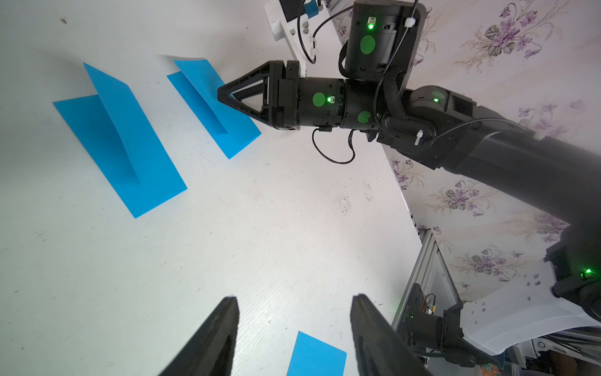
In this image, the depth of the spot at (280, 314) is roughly 11.6 inches.
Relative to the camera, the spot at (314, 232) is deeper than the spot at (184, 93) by 4.0 inches.
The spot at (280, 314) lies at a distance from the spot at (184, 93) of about 11.9 inches.
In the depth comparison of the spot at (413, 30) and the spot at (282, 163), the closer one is the spot at (413, 30).
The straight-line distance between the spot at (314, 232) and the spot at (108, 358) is 10.9 inches.
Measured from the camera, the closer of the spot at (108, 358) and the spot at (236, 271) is the spot at (108, 358).
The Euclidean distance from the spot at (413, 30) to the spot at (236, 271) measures 11.8 inches.
